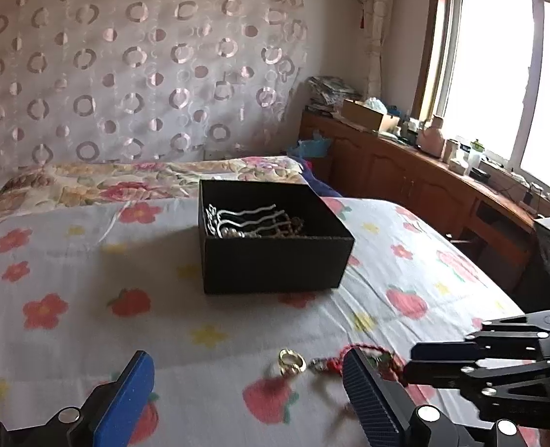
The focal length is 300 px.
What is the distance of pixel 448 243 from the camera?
0.45 meters

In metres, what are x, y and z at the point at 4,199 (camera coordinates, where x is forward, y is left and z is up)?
(0.791, 0.999, 0.148)

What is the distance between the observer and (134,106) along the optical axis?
171.9 centimetres

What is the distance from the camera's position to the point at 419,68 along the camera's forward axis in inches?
67.97

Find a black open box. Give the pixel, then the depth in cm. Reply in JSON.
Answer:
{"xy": [275, 246], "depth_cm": 23.4}

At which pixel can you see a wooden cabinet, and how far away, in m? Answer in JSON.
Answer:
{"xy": [422, 182], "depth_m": 1.422}

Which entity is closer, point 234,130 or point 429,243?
point 429,243

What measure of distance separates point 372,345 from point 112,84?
2.02 metres

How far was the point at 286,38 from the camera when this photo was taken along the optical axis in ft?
6.27

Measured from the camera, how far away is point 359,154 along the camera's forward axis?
5.961 feet

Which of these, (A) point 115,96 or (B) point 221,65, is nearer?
(A) point 115,96

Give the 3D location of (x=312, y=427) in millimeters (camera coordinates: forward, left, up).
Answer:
(152, -26, -122)

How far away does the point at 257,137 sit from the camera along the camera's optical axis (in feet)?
7.18

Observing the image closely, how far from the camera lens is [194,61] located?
1756 millimetres

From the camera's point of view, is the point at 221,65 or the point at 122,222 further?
the point at 221,65

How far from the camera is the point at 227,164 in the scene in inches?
54.84

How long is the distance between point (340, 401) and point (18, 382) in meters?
0.22

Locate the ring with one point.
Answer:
[292,361]

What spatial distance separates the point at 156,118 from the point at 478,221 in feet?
6.40

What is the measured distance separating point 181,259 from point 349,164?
175.8cm
